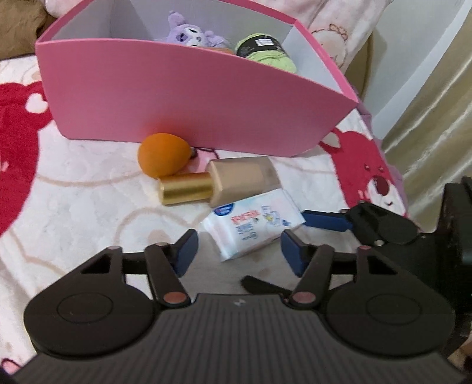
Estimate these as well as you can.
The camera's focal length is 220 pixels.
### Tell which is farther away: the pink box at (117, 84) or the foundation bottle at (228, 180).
foundation bottle

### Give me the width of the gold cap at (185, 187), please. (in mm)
23

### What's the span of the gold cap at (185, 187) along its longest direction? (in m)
0.046

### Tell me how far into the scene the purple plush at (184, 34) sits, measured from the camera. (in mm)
240

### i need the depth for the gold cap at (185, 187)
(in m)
0.176

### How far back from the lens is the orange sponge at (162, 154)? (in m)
0.170

